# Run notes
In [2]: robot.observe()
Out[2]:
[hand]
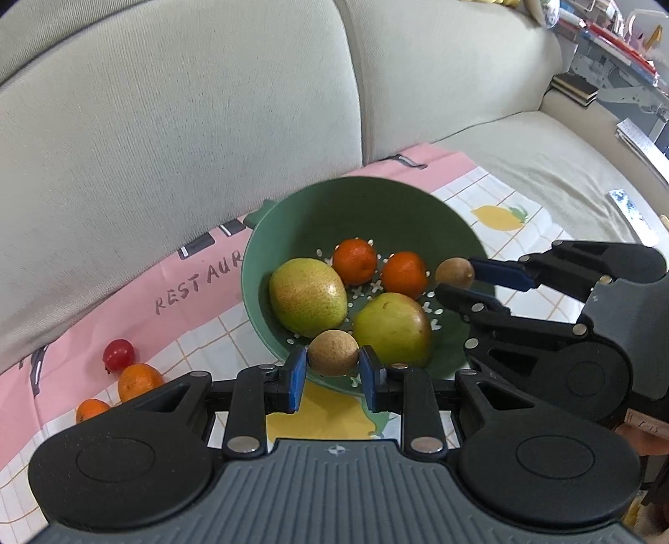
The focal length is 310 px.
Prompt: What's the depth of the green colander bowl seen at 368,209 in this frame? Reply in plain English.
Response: About 29.9 centimetres.

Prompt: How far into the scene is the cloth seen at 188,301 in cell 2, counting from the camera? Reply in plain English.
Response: Depth: 28.9 centimetres.

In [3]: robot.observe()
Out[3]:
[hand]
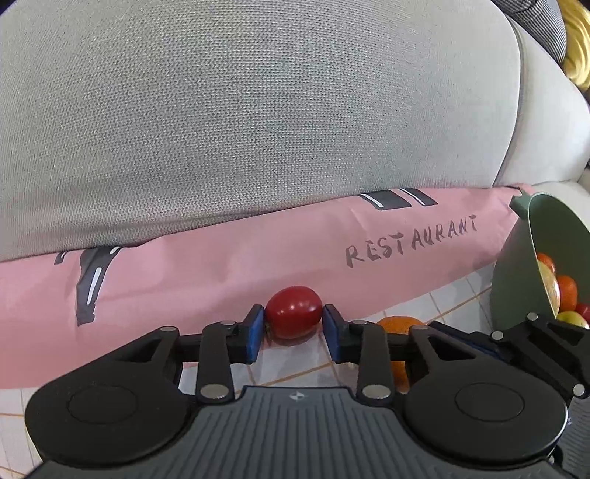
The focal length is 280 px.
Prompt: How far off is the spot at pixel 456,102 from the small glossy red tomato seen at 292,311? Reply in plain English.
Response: Estimated: 27.9 centimetres.

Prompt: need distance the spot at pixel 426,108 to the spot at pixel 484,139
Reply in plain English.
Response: Roughly 13.2 centimetres.

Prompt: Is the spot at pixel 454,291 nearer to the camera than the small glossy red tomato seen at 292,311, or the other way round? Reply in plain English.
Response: The small glossy red tomato seen at 292,311 is closer.

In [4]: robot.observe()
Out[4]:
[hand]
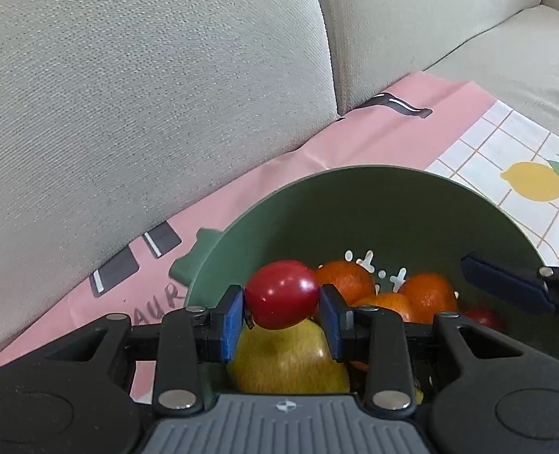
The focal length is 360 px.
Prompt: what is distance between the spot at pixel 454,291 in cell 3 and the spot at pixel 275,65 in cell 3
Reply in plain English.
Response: It comes to 22.4 centimetres.

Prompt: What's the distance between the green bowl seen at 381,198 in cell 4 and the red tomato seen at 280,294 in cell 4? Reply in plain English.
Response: I'd say 10.3 centimetres.

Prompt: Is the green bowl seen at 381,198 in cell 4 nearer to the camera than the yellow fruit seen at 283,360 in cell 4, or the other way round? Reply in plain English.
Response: The yellow fruit is in front.

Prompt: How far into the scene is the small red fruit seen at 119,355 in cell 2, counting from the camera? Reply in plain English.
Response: Maybe 23.4 centimetres.

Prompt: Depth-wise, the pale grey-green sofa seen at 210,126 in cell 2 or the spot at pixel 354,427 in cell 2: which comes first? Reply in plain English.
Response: The spot at pixel 354,427 in cell 2, it seems.

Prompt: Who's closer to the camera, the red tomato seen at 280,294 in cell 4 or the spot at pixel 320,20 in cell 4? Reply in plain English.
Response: The red tomato seen at 280,294 in cell 4 is the nearer one.

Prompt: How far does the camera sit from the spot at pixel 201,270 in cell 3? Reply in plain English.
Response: Estimated at 18.2 centimetres.

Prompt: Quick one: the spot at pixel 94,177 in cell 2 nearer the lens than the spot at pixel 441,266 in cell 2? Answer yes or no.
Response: No

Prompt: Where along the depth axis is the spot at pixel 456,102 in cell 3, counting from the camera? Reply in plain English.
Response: Depth: 23.6 centimetres.

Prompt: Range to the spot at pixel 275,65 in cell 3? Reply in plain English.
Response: That's 16.8 centimetres.

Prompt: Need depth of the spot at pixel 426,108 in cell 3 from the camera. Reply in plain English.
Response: Roughly 23.0 centimetres.

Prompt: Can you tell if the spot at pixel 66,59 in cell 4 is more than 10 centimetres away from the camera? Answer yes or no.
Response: Yes

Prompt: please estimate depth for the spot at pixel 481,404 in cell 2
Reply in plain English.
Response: Looks like 7.3 centimetres.

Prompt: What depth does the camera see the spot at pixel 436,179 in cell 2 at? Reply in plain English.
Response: The spot at pixel 436,179 in cell 2 sits about 40.7 centimetres away.

